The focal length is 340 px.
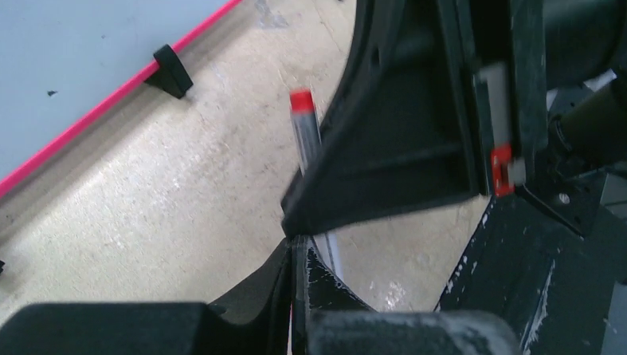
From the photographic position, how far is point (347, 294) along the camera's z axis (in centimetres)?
8.3

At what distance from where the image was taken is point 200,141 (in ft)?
0.776

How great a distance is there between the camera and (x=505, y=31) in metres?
0.104

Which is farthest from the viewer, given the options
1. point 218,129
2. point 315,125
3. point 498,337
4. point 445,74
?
point 218,129

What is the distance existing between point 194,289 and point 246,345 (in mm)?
162

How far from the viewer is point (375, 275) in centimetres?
22.3

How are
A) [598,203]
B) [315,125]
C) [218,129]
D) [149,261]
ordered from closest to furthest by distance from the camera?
[315,125] → [149,261] → [218,129] → [598,203]

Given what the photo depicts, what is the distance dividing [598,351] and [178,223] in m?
0.297

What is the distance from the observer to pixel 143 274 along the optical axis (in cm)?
18.8

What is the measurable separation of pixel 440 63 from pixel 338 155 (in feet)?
0.158

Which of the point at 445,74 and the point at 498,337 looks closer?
the point at 498,337

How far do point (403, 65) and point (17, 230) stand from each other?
0.211 meters

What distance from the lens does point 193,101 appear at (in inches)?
9.85

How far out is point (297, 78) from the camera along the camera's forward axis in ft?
0.947

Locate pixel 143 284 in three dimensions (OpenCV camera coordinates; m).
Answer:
(-0.093, 0.058, 0.186)

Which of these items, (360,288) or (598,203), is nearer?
(360,288)

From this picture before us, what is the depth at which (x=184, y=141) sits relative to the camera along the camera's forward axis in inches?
9.18

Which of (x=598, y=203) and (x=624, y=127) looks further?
(x=598, y=203)

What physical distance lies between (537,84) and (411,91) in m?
0.039

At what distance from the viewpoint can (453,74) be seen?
11.3 cm

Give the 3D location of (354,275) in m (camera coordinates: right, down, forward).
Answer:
(0.027, 0.063, 0.219)

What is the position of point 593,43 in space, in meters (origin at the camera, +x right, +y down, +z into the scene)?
(0.095, -0.045, 0.115)

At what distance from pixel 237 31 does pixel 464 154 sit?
240 mm
